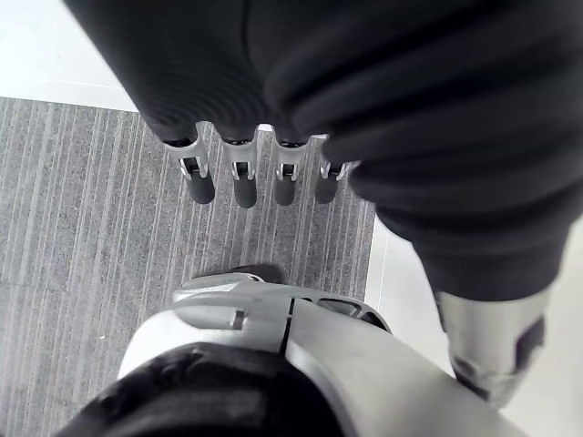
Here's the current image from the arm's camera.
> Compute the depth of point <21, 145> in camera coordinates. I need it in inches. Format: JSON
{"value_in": 21.4}
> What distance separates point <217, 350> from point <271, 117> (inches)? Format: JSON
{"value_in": 2.8}
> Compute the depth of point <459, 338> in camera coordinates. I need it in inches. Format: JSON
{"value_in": 3.1}
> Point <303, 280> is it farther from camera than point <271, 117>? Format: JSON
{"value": true}
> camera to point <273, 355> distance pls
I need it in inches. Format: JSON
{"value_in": 2.8}
